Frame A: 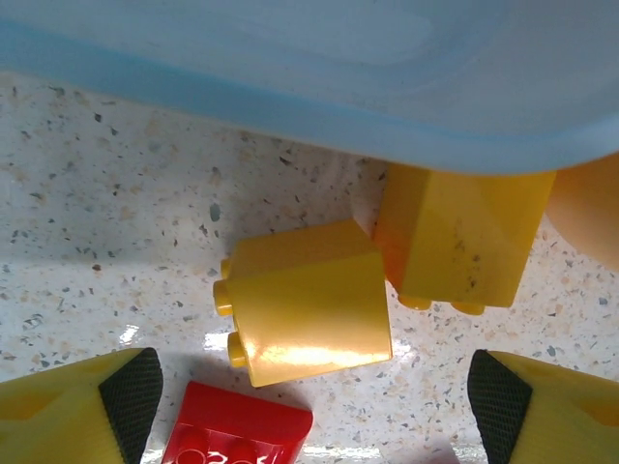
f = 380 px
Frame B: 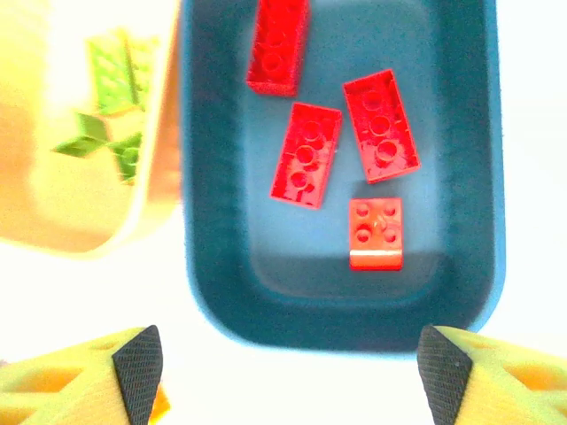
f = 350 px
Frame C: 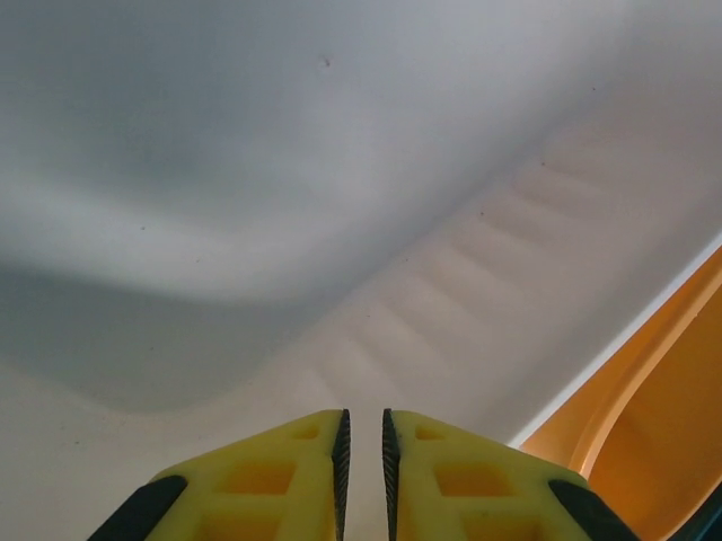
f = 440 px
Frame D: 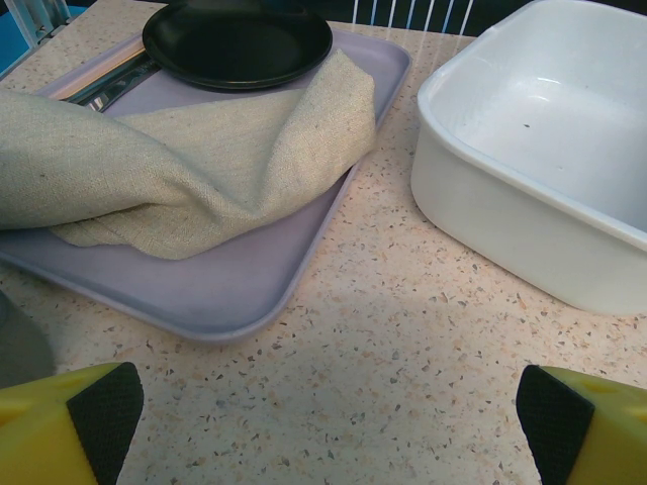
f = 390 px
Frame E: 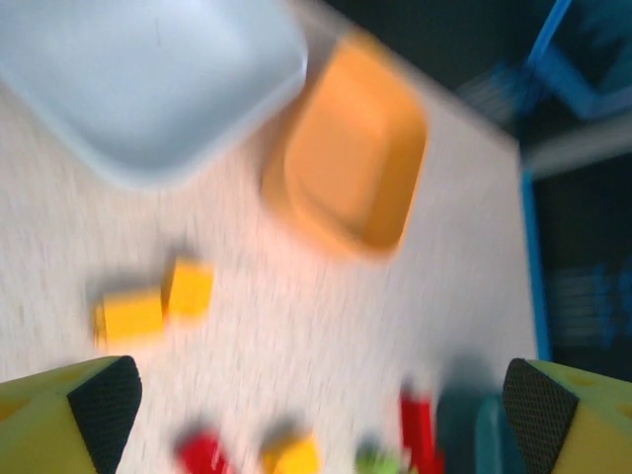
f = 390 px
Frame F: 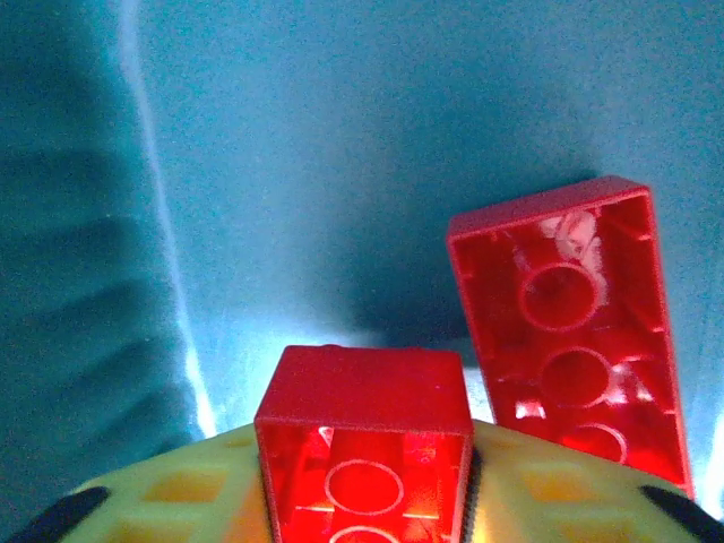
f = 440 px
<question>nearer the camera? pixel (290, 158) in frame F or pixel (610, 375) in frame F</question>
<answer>pixel (610, 375) in frame F</answer>
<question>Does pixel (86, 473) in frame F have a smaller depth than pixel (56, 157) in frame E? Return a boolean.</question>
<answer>true</answer>
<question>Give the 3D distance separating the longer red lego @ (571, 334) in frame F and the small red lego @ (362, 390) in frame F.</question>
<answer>4.1 cm</answer>
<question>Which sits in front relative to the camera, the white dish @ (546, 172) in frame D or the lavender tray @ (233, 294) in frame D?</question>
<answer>the lavender tray</answer>
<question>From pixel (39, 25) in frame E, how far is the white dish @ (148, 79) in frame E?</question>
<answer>8.3 cm</answer>
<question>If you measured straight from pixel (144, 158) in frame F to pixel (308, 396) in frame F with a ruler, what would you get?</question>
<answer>7.2 cm</answer>
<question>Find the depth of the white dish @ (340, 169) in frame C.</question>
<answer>12.7 cm</answer>
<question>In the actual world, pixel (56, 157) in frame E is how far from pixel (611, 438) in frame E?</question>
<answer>34.2 cm</answer>
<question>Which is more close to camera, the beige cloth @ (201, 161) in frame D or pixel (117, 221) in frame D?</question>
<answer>pixel (117, 221) in frame D</answer>
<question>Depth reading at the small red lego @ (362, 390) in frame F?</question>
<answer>7.5 cm</answer>
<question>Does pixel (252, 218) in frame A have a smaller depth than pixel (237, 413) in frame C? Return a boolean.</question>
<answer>true</answer>
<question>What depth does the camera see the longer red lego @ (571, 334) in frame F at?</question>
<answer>8.3 cm</answer>
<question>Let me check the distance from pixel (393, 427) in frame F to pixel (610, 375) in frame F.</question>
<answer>4.2 cm</answer>
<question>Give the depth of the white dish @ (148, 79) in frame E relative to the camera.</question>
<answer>34.0 cm</answer>
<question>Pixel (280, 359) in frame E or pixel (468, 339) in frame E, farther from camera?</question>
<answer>pixel (468, 339) in frame E</answer>
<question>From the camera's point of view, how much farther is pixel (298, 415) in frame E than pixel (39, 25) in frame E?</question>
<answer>7.3 cm</answer>
